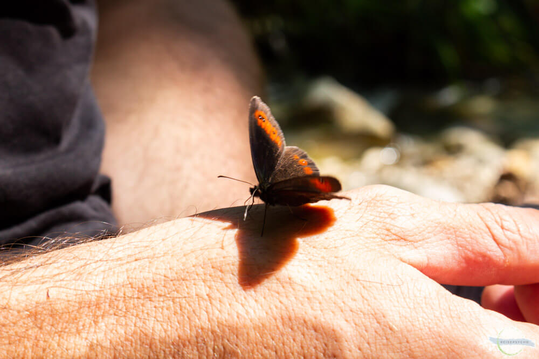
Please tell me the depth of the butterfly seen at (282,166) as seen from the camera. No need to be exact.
144 mm

